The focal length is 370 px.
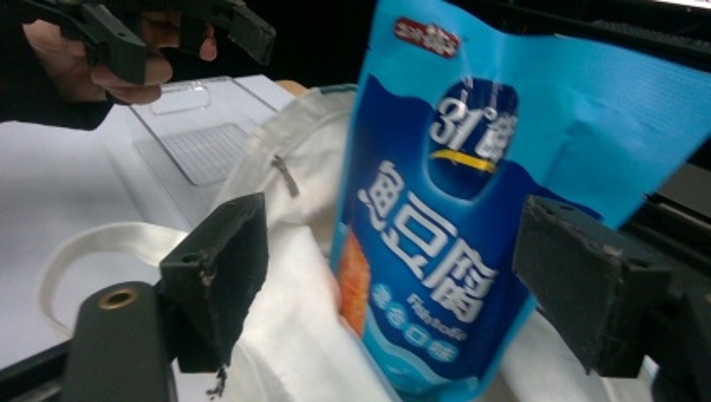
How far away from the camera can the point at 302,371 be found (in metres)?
0.213

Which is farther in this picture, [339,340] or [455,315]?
[339,340]

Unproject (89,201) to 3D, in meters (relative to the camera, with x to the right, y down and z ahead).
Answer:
(-0.300, 0.001, 0.409)

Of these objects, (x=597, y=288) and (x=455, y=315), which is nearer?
(x=597, y=288)

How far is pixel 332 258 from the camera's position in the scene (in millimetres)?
306

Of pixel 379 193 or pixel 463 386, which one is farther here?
pixel 379 193

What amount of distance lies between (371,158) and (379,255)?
66mm

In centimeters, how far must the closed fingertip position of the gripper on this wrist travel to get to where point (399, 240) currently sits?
10.2

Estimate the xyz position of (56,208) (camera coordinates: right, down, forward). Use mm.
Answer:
(-325, 9, 393)

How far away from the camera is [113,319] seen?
2.26 inches

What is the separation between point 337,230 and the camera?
302mm

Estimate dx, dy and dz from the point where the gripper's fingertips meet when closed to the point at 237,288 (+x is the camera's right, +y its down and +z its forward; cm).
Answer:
(-3.4, 1.3, -3.3)

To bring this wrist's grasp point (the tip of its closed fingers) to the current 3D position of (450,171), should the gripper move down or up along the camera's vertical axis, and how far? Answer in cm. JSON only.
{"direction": "up", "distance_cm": 2.2}

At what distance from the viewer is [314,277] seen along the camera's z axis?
10.20 inches

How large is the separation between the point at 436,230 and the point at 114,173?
43.6cm

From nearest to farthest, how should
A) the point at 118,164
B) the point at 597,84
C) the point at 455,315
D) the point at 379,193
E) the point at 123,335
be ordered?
1. the point at 123,335
2. the point at 597,84
3. the point at 455,315
4. the point at 379,193
5. the point at 118,164

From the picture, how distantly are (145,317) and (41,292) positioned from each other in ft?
0.681

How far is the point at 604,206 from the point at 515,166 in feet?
0.124

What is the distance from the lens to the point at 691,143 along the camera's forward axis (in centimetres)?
11.4

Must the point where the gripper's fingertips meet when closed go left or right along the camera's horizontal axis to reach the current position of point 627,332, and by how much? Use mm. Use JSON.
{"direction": "right", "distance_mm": 41}

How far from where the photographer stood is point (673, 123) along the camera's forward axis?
11.7cm

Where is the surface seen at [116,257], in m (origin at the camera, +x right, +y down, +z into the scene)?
(-0.230, 0.055, 0.350)

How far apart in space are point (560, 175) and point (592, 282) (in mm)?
80

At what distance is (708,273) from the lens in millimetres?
1416

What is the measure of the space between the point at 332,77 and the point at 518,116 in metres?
1.650

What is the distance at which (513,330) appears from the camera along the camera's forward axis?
0.544ft

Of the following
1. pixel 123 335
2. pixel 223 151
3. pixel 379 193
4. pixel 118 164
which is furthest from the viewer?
pixel 223 151
